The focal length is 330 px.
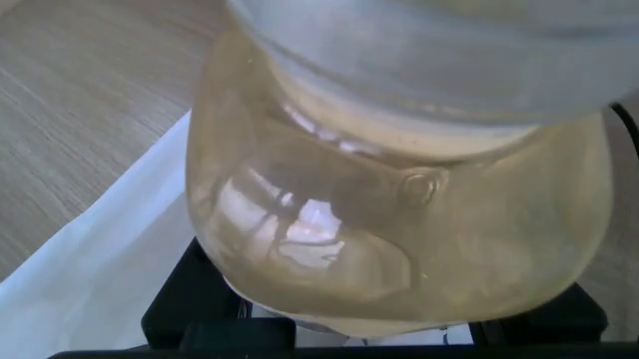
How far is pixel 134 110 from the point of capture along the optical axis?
0.335 metres

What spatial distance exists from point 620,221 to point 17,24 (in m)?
0.680

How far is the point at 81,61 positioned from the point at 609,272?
1.734 feet

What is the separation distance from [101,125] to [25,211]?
102 mm

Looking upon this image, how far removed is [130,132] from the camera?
0.321 m

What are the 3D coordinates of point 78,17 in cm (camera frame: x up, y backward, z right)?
(21.5, -42.8, -31.5)

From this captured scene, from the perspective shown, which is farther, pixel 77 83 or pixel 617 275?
pixel 77 83

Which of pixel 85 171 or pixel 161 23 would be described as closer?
pixel 85 171

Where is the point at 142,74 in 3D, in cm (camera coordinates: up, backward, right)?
(11.7, -36.0, -19.3)

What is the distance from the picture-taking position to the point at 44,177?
0.307m

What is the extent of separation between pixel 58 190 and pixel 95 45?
0.205 meters

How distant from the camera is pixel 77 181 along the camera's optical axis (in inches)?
11.74

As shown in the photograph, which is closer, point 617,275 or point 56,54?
point 617,275

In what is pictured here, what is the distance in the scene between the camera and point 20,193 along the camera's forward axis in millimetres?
300

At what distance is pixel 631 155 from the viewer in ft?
0.724

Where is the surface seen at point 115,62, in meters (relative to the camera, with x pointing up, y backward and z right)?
(0.136, -0.376, -0.233)

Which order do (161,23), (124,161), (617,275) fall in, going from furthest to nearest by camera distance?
1. (161,23)
2. (124,161)
3. (617,275)

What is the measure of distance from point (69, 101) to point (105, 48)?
8.4cm

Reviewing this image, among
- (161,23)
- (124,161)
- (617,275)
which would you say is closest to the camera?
(617,275)

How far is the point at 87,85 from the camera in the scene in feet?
1.190

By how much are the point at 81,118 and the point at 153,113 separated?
0.268ft

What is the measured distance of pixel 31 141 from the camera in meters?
0.331

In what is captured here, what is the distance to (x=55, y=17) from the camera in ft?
1.430
